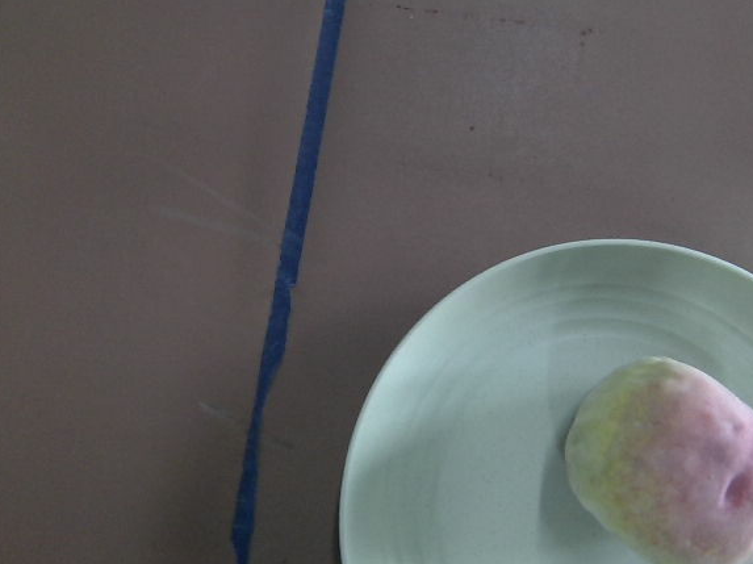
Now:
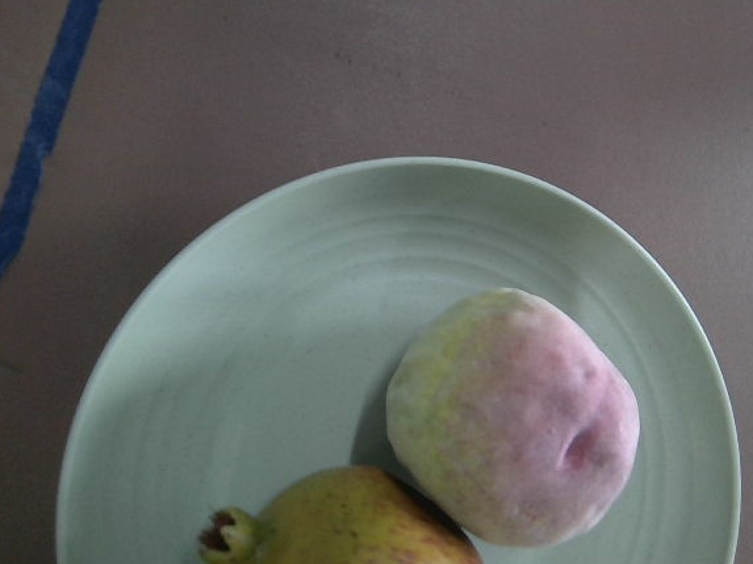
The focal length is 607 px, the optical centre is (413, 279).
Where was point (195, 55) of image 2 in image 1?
[385, 196]
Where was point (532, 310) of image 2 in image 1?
[681, 378]
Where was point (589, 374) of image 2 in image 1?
[737, 427]
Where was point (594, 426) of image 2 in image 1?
[748, 471]
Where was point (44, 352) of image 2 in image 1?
[305, 431]
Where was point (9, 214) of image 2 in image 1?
[272, 333]
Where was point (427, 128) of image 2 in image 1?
[571, 221]
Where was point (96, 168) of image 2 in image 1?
[326, 292]
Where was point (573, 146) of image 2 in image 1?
[704, 215]
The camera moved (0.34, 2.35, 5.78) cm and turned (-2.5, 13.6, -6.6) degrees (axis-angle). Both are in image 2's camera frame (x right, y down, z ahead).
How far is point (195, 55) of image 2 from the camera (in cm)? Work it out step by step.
Same point in image 1: (385, 196)
Lens distortion: small
With the camera's turn undone = (385, 196) rotated by (2.5, -13.6, 6.6) degrees = (248, 154)
Disparity in y = 154 - 55 = 99 px
Pixels from centre = 154 - 279 = -125 px
Depth = (focal length · move down - pixels from centre · move ahead) / disparity = (607 · 2.35 - (-125) · 5.78) / 99 = (1426.45 - (-722.5)) / 99 = 2148.95 / 99 = 21.7 cm
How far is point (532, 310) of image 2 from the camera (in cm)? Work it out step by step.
Same point in image 1: (681, 378)
Lens distortion: small
With the camera's turn undone = (681, 378) rotated by (2.5, -13.6, 6.6) degrees = (511, 365)
Disparity in y = 365 - 310 = 55 px
Pixels from centre = 365 - 279 = 86 px
Depth = (focal length · move down - pixels from centre · move ahead) / disparity = (607 · 2.35 - 86 · 5.78) / 55 = (1426.45 - 497.08) / 55 = 929.37 / 55 = 16.9 cm
